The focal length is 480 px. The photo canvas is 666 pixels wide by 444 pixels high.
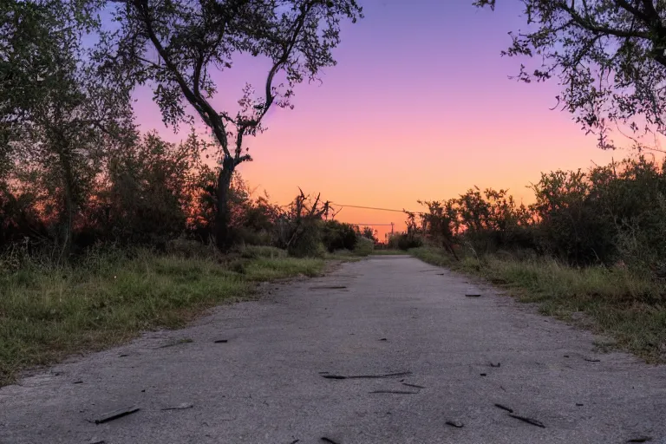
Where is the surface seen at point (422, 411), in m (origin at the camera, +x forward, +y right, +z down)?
(3.62, 0.68, 1.43)

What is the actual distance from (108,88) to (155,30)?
8.38 ft

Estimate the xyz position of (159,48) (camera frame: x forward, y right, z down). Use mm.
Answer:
(15898, -5786, -5757)

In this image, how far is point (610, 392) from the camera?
3994 mm

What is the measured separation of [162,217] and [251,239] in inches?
337

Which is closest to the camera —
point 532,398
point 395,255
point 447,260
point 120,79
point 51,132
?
point 532,398

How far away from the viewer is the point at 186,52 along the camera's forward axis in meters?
16.3

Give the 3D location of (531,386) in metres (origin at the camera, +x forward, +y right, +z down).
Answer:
(4.18, 1.73, 1.44)

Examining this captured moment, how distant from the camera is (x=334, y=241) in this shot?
1686 inches

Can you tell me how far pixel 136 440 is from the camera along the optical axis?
3162mm

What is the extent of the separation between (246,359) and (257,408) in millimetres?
1588

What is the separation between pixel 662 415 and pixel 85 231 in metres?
16.1

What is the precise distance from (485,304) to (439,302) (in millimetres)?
903

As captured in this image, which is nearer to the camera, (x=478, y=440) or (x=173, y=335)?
(x=478, y=440)

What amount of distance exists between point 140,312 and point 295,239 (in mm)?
19609

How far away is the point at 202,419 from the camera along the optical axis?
349 cm

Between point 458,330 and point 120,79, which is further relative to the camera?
point 120,79

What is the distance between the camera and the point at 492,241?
21.7m

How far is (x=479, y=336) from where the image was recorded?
6.39 meters

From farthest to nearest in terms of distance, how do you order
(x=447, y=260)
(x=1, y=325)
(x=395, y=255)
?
(x=395, y=255), (x=447, y=260), (x=1, y=325)

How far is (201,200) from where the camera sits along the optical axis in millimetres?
18438

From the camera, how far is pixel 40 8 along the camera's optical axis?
10.2 m

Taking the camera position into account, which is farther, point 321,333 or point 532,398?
point 321,333
